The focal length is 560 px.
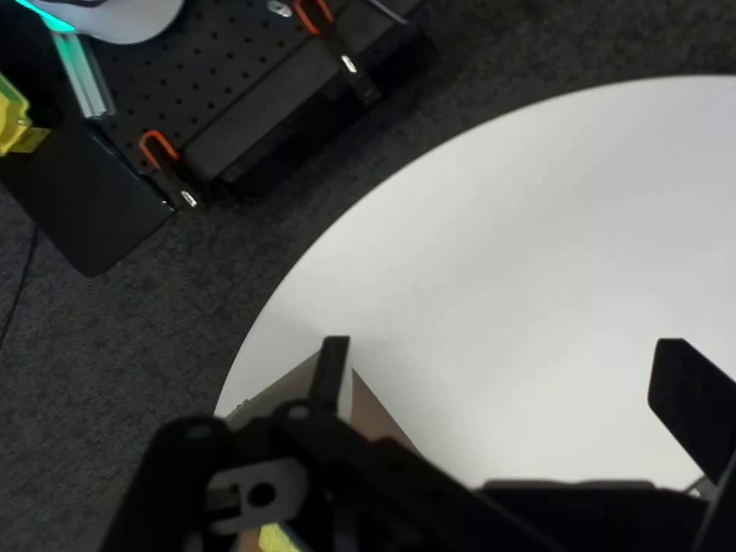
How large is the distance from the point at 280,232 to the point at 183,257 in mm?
281

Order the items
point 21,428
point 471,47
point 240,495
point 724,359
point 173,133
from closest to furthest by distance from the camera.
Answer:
point 240,495
point 173,133
point 724,359
point 471,47
point 21,428

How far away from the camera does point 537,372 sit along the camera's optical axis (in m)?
0.772

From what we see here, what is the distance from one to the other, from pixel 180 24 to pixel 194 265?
3.370ft

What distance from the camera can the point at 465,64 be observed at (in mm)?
1391

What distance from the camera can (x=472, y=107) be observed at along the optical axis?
4.634 feet

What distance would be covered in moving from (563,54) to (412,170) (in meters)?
0.863

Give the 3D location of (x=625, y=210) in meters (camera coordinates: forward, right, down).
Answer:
(0.711, 0.332, -0.085)

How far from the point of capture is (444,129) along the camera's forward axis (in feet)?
4.697

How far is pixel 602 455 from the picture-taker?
79.1 cm

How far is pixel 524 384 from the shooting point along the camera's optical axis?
0.778 m

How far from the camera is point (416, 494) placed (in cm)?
8.5

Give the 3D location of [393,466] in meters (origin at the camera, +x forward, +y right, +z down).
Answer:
(0.091, 0.004, 0.031)

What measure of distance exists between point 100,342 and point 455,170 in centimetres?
129.4

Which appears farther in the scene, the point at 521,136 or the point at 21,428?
the point at 21,428

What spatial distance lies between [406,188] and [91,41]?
391mm

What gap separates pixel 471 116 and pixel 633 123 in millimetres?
769

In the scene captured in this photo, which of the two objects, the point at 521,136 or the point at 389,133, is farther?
the point at 389,133

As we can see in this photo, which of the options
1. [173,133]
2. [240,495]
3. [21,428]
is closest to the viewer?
[240,495]

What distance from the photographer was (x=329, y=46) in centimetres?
59.2

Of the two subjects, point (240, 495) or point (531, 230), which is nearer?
point (240, 495)

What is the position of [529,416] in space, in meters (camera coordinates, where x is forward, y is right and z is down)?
(0.788, 0.230, 0.200)

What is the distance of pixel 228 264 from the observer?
5.126 feet
